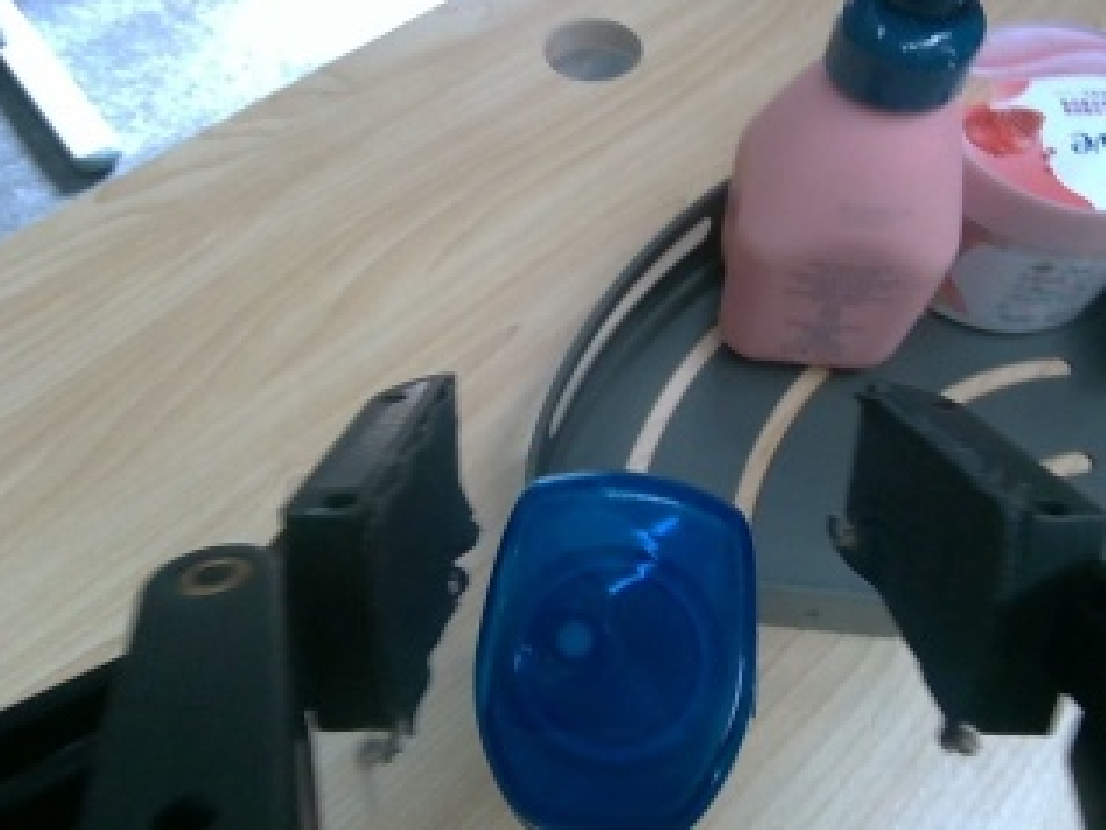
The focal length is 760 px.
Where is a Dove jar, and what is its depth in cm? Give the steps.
Pixel: (1090, 124)
Opposite edges: (1062, 323), (1105, 35)
Size in pixels = √((1105 − 1062)² + (323 − 35)²) = 291 px
Physical size ≈ 10.5 cm
Distance from the camera = focal length × physical size ÷ size in pixels = 760 × 10.5 ÷ 291 = 27.4 cm
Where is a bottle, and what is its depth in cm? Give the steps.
Pixel: (841, 222)
Opposite edges: (737, 161), (960, 186)
Size in pixels = √((960 − 737)² + (186 − 161)²) = 224 px
Physical size ≈ 6.7 cm
Distance from the camera = focal length × physical size ÷ size in pixels = 760 × 6.7 ÷ 224 = 22.7 cm
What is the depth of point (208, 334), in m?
0.305
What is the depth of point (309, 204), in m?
0.338
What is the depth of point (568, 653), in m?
0.083
